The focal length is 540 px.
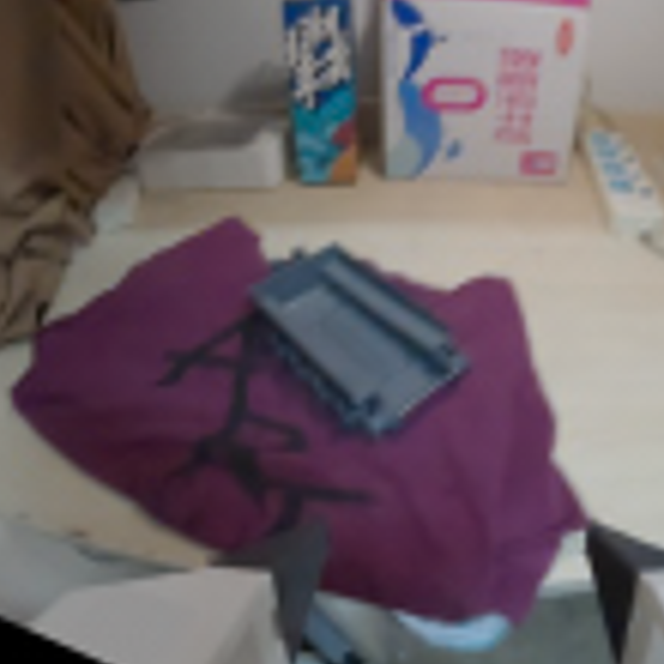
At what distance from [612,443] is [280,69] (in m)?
0.648

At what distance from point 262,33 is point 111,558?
0.665 meters

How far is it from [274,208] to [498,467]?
1.331 ft

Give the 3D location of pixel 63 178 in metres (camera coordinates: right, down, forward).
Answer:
(-0.313, -0.161, 0.523)

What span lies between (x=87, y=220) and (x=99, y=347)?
0.751ft

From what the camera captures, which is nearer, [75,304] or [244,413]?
[244,413]

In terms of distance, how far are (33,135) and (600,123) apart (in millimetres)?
717

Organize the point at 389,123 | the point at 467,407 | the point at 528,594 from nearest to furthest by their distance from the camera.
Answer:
the point at 528,594 → the point at 467,407 → the point at 389,123

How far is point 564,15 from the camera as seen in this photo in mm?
429

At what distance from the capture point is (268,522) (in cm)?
32.8

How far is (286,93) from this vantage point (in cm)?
72.2

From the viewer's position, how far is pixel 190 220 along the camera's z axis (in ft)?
1.977

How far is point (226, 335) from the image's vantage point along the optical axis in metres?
0.451

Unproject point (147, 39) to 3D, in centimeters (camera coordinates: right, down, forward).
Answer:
(-30.6, -42.8, 68.1)

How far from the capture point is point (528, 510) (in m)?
0.292

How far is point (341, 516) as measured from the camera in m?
0.319

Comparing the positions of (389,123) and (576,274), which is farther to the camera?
(389,123)

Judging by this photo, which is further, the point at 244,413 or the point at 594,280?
the point at 594,280

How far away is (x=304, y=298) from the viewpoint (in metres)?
0.456

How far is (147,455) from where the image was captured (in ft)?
1.219

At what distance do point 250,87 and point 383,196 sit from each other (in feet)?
1.002

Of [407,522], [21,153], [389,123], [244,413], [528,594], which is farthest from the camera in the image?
[389,123]

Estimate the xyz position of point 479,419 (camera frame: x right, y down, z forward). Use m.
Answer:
(0.097, 0.060, 0.340)
